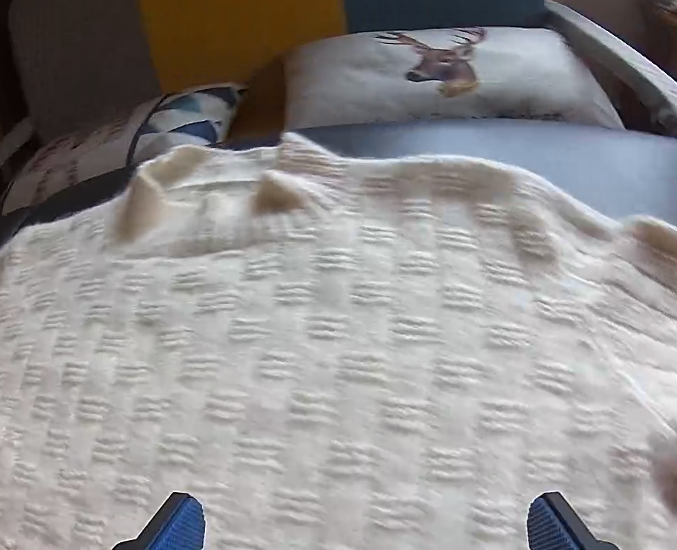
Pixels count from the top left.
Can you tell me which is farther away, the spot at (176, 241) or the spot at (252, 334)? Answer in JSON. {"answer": "spot at (176, 241)"}
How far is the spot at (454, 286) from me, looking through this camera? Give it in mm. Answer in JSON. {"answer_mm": 184}
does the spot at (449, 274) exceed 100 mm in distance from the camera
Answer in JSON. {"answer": true}
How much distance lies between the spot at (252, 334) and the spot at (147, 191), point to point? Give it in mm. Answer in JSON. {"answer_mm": 148}
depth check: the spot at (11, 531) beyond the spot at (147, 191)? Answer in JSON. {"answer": false}
